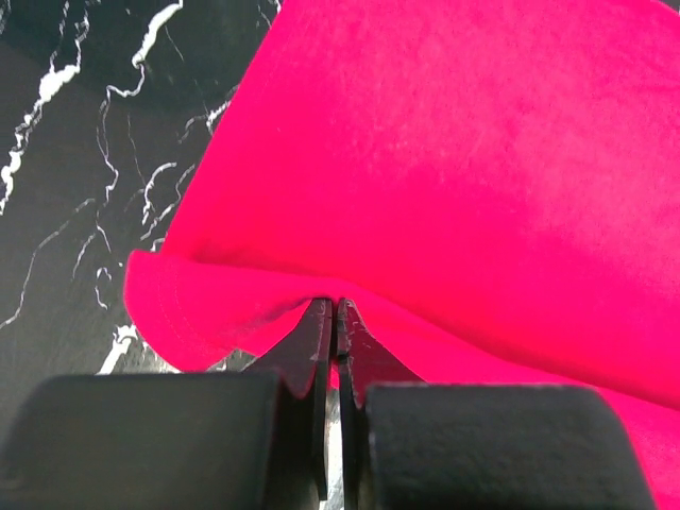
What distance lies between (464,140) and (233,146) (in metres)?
0.146

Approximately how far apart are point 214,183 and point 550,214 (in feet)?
0.699

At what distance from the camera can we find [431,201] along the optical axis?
0.260 meters

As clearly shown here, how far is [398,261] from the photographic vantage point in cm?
25.5

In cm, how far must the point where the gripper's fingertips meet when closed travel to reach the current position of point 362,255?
10.7

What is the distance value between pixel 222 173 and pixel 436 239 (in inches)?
5.37

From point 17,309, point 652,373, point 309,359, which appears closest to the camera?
point 309,359

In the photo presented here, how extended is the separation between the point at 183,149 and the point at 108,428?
9.60 inches

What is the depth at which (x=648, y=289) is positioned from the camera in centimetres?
26.7

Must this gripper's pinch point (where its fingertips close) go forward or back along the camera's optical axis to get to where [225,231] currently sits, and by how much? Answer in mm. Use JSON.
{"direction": "forward", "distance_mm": 95}

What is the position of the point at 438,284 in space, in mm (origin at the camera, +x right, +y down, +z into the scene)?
(60, 16, 256)

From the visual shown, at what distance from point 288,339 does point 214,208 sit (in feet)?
0.536

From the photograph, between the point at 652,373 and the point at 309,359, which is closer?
the point at 309,359

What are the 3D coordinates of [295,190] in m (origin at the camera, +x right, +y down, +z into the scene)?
(-0.028, -0.041, 0.252)

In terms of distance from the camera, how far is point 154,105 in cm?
24.9

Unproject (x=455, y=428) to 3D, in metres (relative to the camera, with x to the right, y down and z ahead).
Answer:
(0.010, 0.016, 0.038)

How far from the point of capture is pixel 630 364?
262 millimetres

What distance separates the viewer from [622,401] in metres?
0.033

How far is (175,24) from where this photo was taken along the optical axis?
0.257 meters

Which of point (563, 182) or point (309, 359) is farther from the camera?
point (563, 182)

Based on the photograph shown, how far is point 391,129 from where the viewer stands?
0.857 feet

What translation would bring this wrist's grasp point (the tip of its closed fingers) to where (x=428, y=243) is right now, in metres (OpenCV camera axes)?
(0.056, -0.029, 0.108)

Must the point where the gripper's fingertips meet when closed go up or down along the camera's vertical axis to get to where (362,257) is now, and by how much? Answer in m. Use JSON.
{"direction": "up", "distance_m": 0.020}

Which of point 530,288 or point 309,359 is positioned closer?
point 309,359

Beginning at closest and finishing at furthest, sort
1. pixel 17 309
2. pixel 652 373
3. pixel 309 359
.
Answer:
pixel 309 359 → pixel 17 309 → pixel 652 373

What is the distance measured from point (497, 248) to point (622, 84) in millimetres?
150

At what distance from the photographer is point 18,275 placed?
9.04 inches
